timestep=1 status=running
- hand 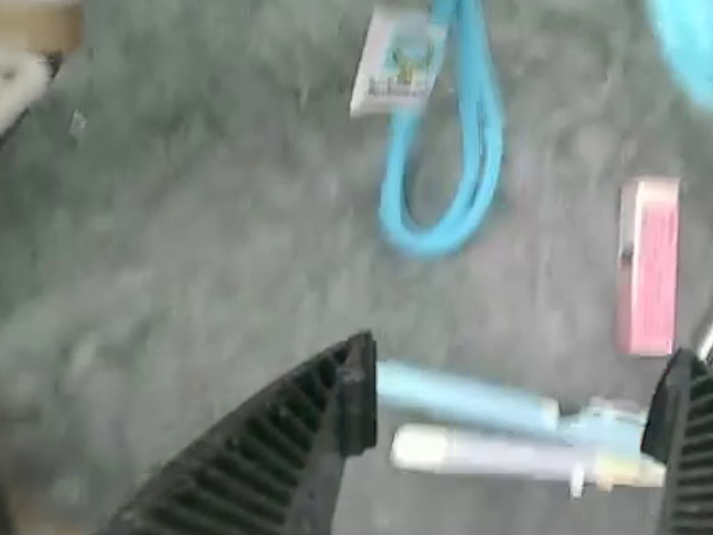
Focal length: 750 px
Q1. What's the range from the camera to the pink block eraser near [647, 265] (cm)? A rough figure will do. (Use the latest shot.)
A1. 26cm

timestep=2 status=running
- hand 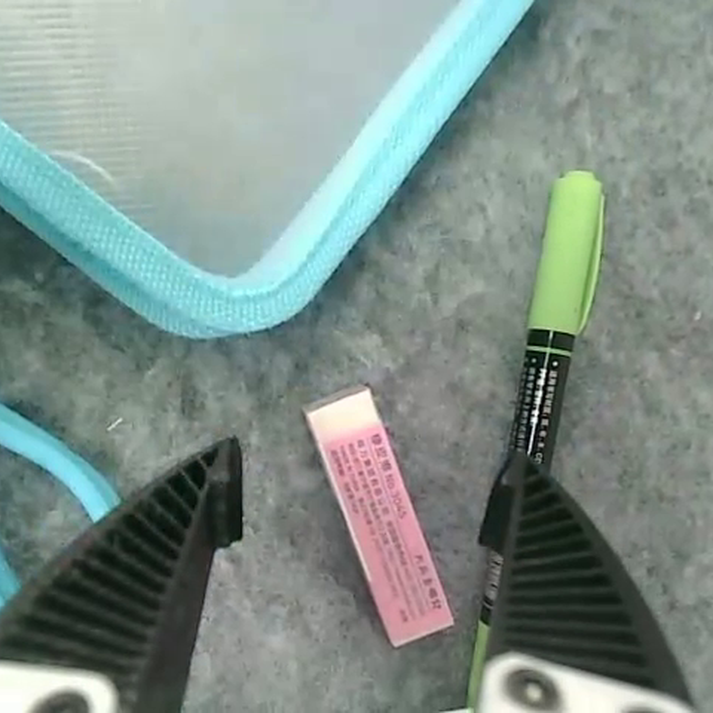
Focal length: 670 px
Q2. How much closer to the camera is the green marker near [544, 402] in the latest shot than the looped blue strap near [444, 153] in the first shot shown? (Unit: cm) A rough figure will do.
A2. 9cm

